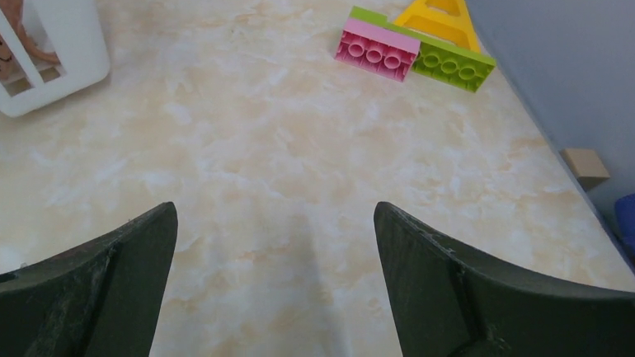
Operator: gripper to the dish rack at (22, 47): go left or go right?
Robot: left
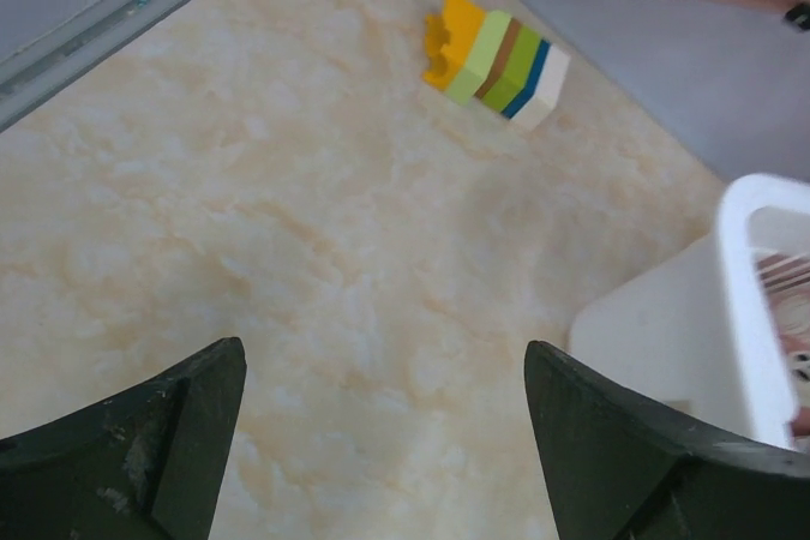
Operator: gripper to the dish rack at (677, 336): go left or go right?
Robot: right
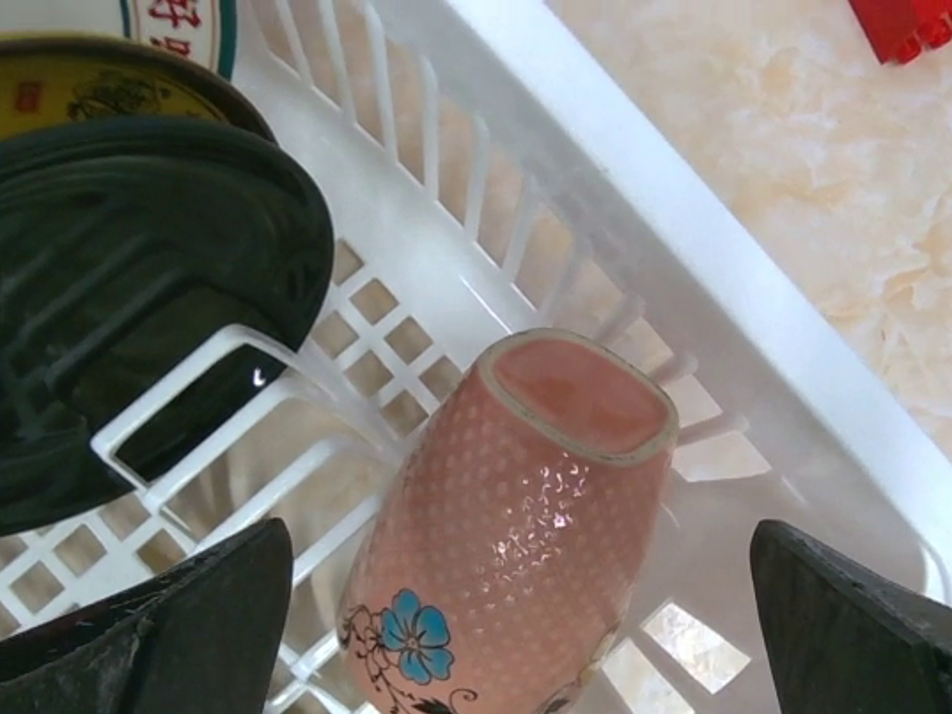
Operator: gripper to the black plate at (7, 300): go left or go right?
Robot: left
